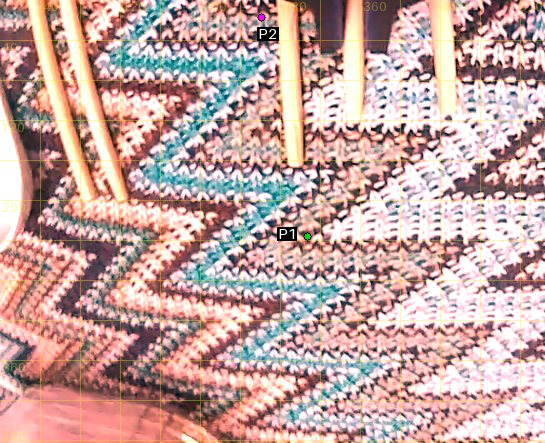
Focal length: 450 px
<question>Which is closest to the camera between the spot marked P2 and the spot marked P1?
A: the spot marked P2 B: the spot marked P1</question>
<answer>A: the spot marked P2</answer>
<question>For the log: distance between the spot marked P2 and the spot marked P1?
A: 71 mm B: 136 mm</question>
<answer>A: 71 mm</answer>
